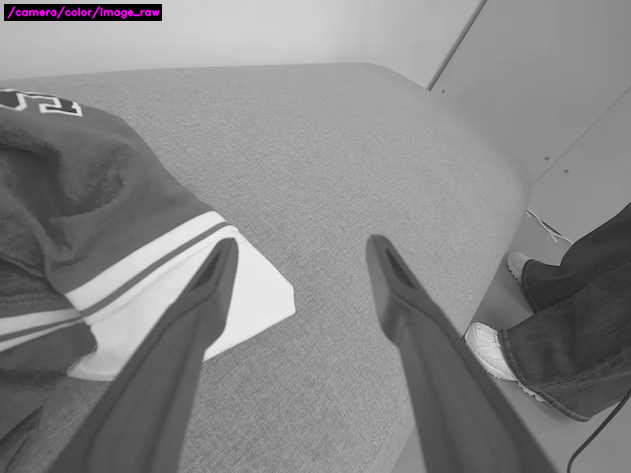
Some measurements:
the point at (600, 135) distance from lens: 41.8 in.
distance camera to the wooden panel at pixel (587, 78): 40.0 in.
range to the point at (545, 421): 27.7 in.
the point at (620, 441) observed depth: 28.4 in.
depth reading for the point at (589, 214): 46.3 in.
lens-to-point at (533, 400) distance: 28.3 in.
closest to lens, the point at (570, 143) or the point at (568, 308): The point at (568, 308).
